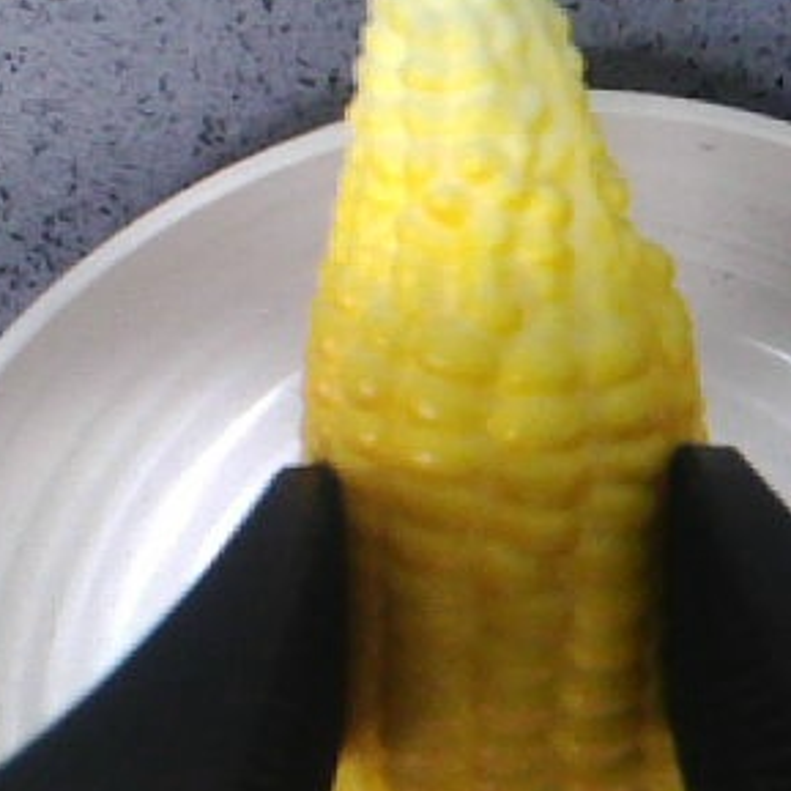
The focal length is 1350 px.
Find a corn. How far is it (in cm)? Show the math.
Location: (504, 387)
Endpoints: (307, 414), (701, 408)
Apparent size = √((701 - 307)² + (414 - 408)²) = 394 px
Actual size ≈ 3.4 cm
Depth = focal length · actual size / apparent size = 1350 · 3.4 / 394 = 11.6 cm
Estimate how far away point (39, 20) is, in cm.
20.1
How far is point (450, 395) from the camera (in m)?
0.108
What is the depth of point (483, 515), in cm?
10.6
